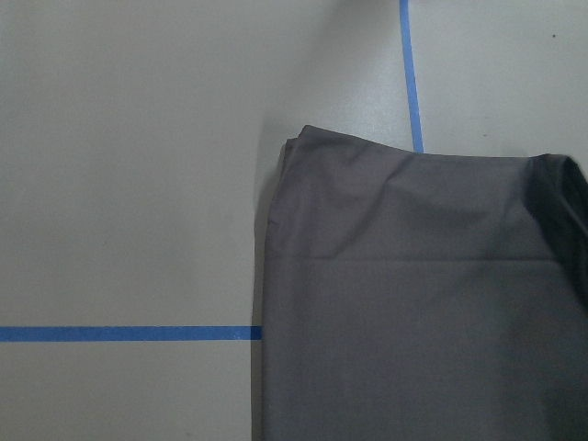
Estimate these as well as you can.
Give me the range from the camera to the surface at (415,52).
43.2 cm
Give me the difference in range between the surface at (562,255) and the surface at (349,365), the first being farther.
6.9 cm
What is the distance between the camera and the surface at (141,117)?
35.0 cm
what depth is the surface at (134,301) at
30.9 cm
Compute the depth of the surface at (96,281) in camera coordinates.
30.7 cm
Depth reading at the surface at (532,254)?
39.1 cm
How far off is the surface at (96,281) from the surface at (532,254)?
37.0 cm
